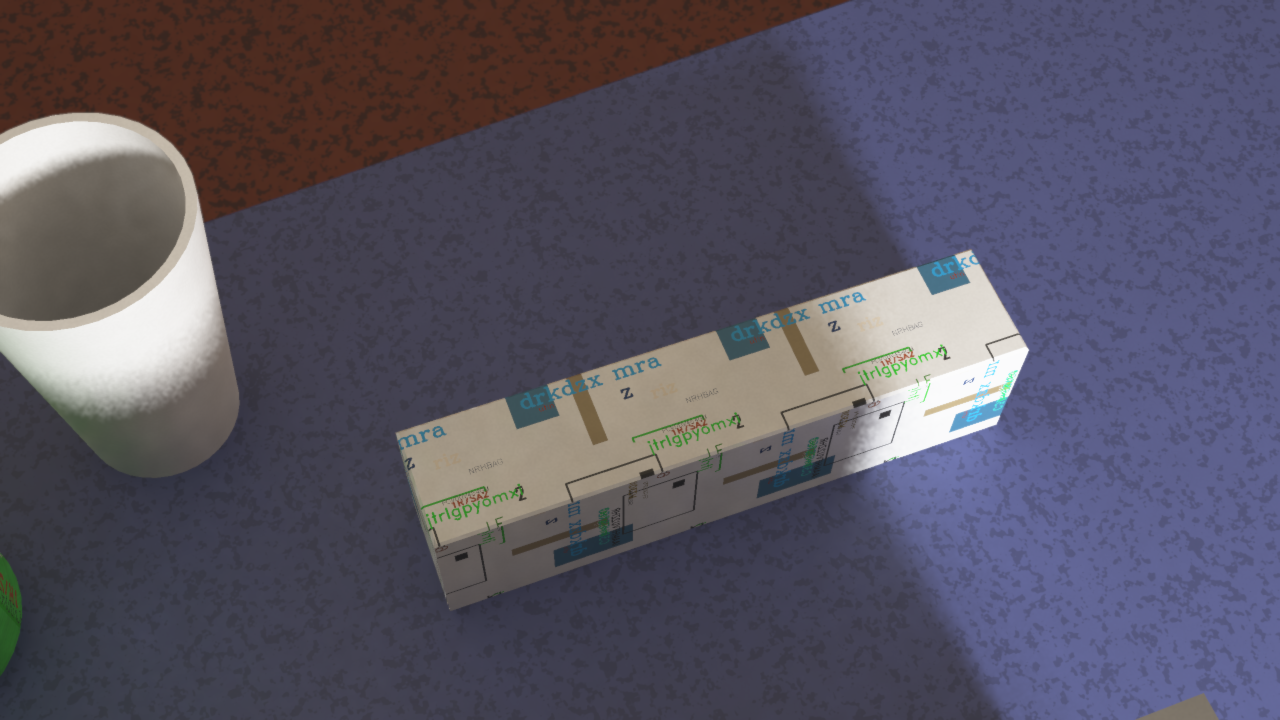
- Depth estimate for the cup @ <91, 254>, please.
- 0.478 m
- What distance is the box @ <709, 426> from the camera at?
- 0.456 m
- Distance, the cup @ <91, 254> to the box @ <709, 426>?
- 0.189 m
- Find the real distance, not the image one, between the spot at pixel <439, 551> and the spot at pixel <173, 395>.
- 0.090 m
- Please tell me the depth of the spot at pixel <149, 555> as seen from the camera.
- 0.487 m
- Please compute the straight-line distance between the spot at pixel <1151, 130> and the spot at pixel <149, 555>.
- 0.367 m
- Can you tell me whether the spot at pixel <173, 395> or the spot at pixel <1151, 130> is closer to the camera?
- the spot at pixel <173, 395>
